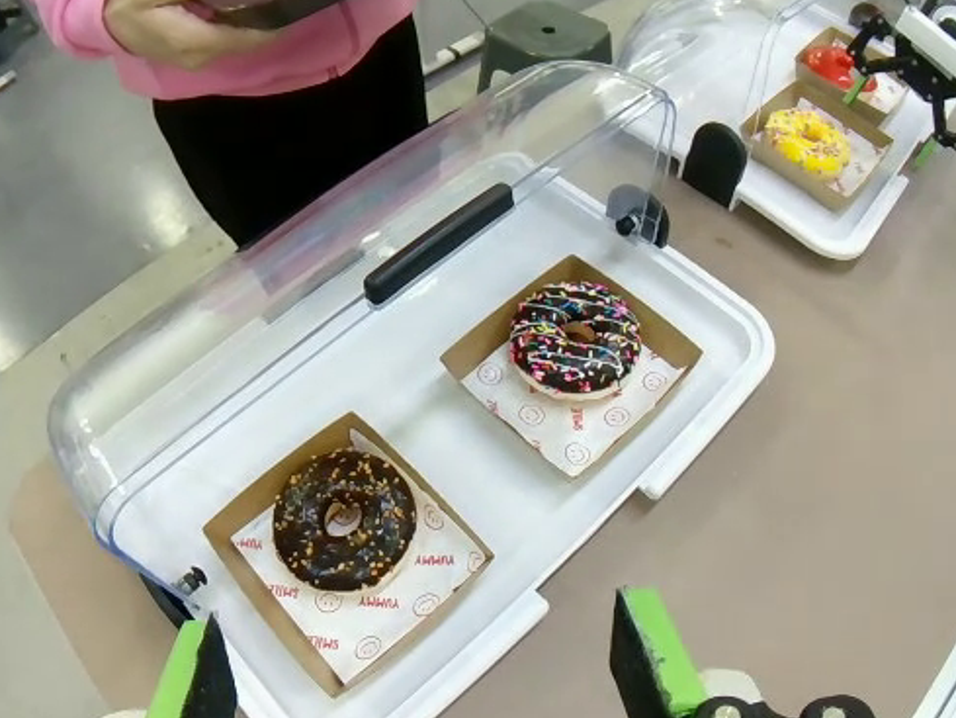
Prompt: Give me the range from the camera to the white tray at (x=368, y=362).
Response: 52.8 cm.

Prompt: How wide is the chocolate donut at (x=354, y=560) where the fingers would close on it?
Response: 9.1 cm.

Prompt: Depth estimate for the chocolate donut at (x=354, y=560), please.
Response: 42.5 cm.

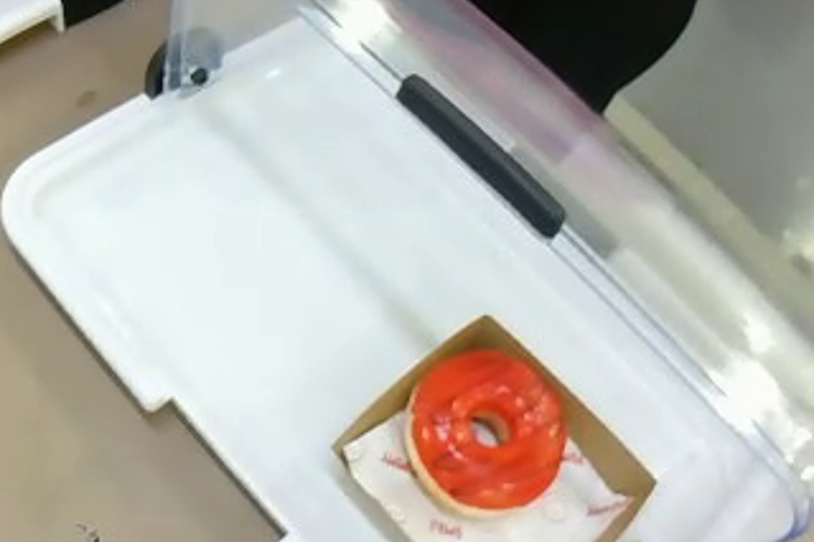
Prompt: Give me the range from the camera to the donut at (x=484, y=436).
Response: 50.2 cm.

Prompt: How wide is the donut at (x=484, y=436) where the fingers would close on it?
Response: 9.0 cm.

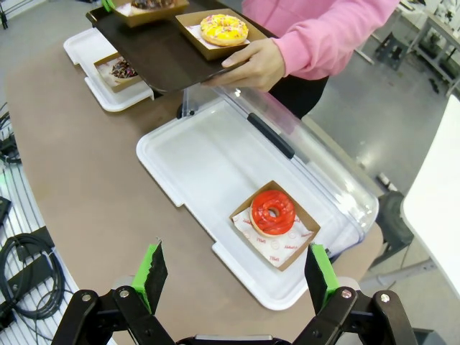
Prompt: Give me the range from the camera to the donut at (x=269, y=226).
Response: 48.6 cm.

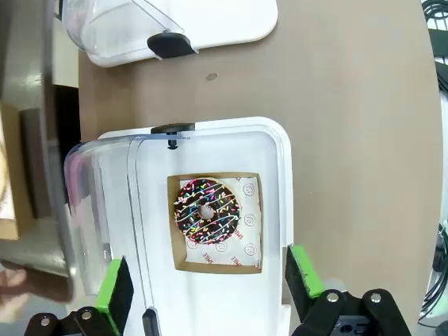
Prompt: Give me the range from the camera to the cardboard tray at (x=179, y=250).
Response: 42.0 cm.

